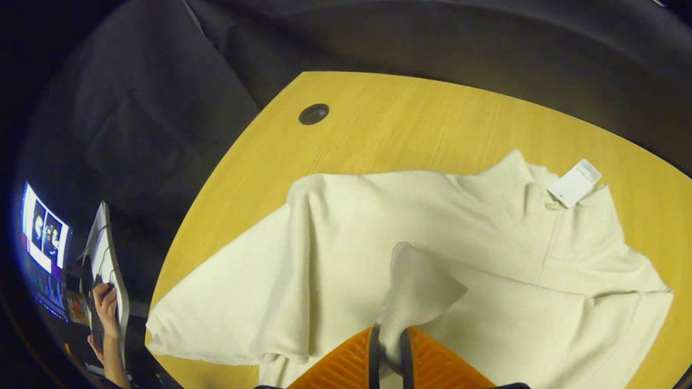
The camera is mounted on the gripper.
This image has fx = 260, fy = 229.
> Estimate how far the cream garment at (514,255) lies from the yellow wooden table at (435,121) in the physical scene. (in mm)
about 245 mm
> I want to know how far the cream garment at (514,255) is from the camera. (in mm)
about 213 mm
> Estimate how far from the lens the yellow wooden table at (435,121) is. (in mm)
about 350 mm
